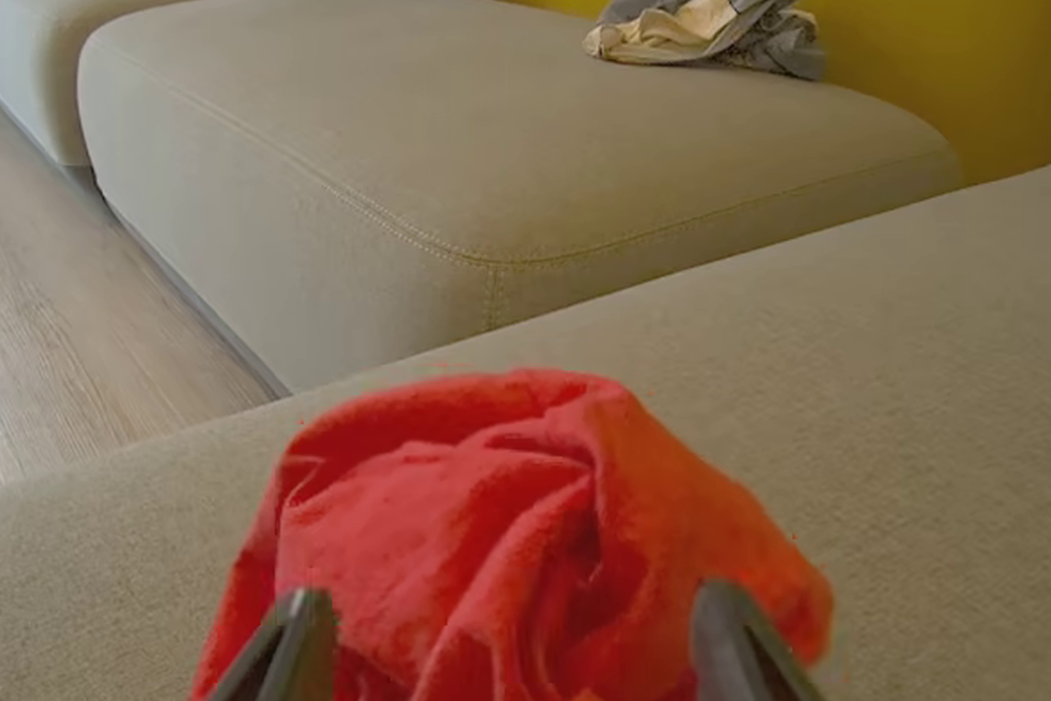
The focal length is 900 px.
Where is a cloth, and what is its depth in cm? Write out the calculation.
Pixel: (708, 15)
Endpoints: (607, 6), (815, 25)
Apparent size = √((815 - 607)² + (25 - 6)²) = 209 px
Actual size ≈ 18.4 cm
Depth = focal length × actual size / apparent size = 900 × 18.4 / 209 = 79.2 cm
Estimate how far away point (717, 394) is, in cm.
36.8
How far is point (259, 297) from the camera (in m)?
0.849
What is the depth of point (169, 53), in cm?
100.3
